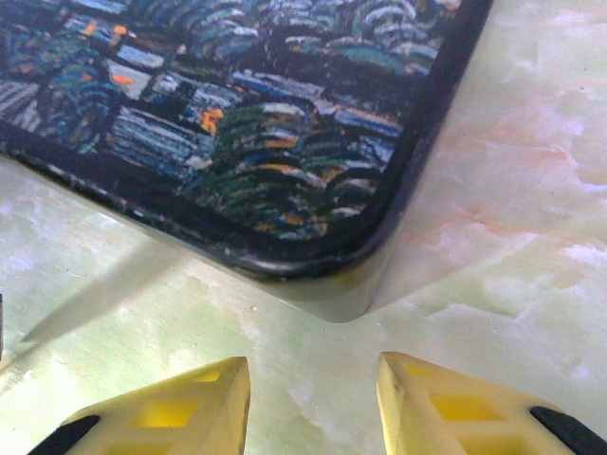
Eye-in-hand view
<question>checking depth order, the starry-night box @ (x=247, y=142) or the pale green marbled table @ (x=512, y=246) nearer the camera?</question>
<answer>starry-night box</answer>
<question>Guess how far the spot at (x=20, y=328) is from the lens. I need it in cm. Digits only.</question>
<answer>14.0</answer>
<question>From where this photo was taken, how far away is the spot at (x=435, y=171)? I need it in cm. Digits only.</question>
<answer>13.3</answer>
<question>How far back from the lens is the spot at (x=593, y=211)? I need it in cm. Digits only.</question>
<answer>12.0</answer>
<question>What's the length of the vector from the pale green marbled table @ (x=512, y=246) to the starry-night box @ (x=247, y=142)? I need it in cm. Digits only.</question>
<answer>9.6</answer>
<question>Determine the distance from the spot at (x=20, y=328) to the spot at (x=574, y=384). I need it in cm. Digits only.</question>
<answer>19.0</answer>
